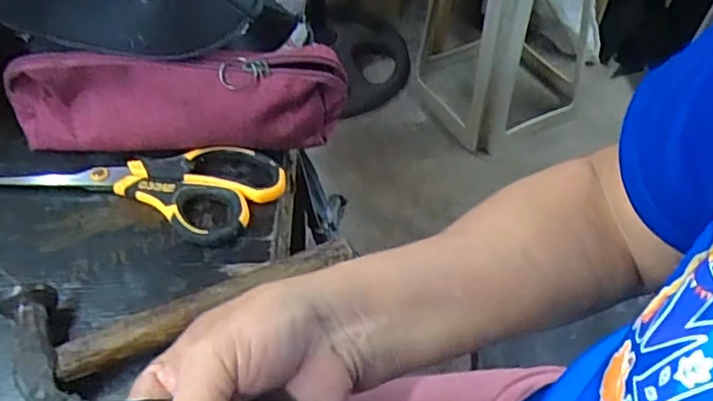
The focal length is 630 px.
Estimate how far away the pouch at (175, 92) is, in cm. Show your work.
Opposite edges: (10, 107), (347, 96)
True size ≈ 24.0 cm
Size in pixels = √((347 − 10)² + (107 − 96)²) = 337 px
Depth = focal length × true size / size in pixels = 630 × 24.0 / 337 = 44.9 cm
